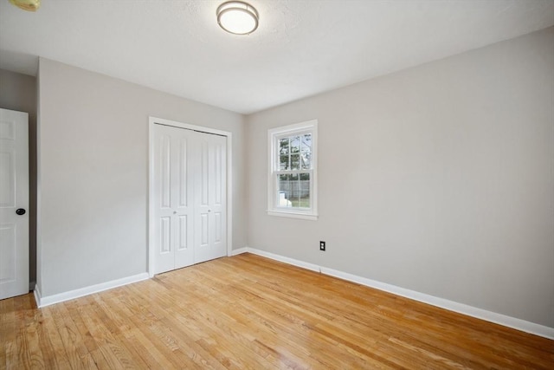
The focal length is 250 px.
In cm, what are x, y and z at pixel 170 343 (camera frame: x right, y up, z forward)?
(-84, -125, 201)

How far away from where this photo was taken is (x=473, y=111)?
8.00 feet

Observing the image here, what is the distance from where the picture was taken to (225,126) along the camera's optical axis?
14.4 feet

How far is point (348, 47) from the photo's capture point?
2410 mm

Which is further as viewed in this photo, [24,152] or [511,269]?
[24,152]

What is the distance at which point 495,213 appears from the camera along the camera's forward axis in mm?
2332

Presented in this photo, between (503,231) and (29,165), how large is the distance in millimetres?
5044

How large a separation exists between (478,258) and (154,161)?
3.87 metres

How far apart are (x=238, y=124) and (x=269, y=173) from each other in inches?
43.8

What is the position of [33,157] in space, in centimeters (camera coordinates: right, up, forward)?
(-288, 33, 301)

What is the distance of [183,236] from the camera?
12.5ft

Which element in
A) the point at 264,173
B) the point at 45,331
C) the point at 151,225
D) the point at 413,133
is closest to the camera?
the point at 45,331

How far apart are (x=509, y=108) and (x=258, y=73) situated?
2.48m

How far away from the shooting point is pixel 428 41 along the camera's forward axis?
2.31 m

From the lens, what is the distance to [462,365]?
5.80ft

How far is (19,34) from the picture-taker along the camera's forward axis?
2217 millimetres

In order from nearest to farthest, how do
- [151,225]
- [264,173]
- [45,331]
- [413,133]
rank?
1. [45,331]
2. [413,133]
3. [151,225]
4. [264,173]

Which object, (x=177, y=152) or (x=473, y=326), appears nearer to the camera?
(x=473, y=326)

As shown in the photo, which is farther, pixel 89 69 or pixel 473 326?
pixel 89 69

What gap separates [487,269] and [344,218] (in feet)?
4.94

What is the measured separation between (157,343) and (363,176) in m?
2.73

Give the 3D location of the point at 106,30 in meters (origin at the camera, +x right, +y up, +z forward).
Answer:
(-1.45, 1.32, 2.17)

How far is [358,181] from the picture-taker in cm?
325
